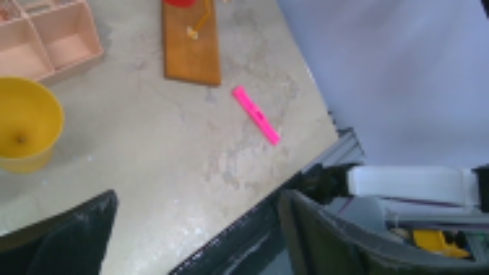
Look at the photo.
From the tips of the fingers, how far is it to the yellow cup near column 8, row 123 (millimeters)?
309 mm
